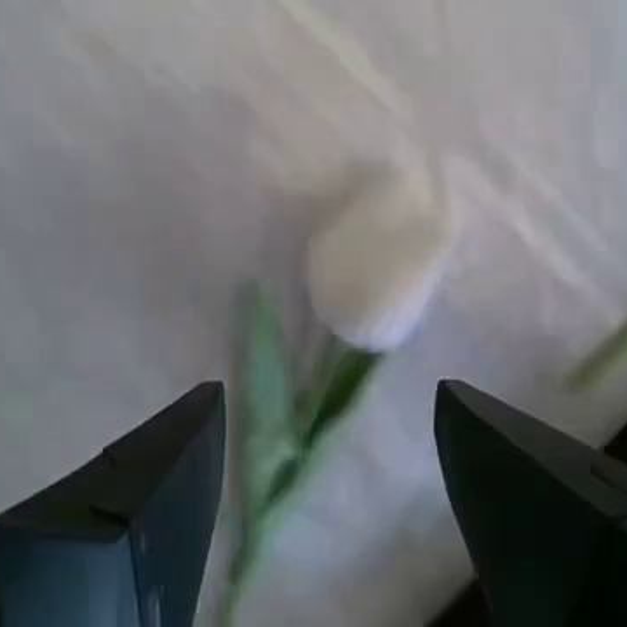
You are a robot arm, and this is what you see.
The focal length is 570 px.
Is the white tulip positioned to the left or right of the gripper in this frame? Answer: right
How far ahead of the fingertips is the white tulip, measured along the gripper's pointing direction? A rough figure will do. Answer: 0.07 metres
Should the arm shift up or down, in the image from its camera, to be aimed at the white tulip? Answer: up
